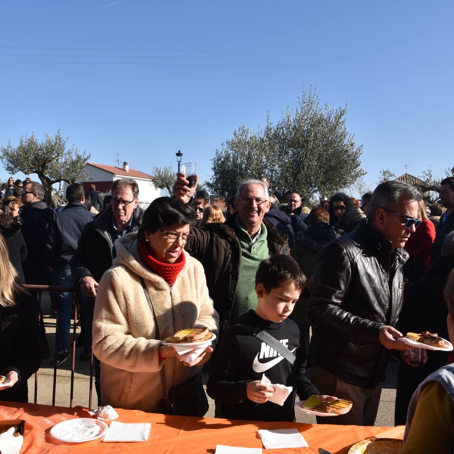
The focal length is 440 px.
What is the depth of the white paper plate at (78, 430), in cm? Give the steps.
Opposite edges: (49, 433), (108, 427)
True size ~ 30.1 cm
Apparent size = sqrt((108 - 49)**2 + (433 - 427)**2) = 59 px
Depth = focal length * true size / apparent size = 440 * 30.1 / 59 = 224.5 cm
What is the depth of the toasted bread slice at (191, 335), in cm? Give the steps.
Opposite edges: (173, 336), (209, 332)
True size ~ 19.1 cm
Apparent size = sqrt((209 - 173)**2 + (336 - 332)**2) = 36 px
Depth = focal length * true size / apparent size = 440 * 19.1 / 36 = 233.4 cm
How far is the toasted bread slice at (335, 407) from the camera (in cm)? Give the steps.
Opposite edges: (315, 406), (351, 406)
True size ~ 19.2 cm
Apparent size = 351 - 315 = 36 px
Depth = focal length * true size / apparent size = 440 * 19.2 / 36 = 234.7 cm
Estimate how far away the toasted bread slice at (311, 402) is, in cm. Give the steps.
Opposite edges: (302, 407), (320, 396)
True size ~ 11.6 cm
Apparent size = sqrt((320 - 302)**2 + (407 - 396)**2) = 21 px
Depth = focal length * true size / apparent size = 440 * 11.6 / 21 = 243.0 cm
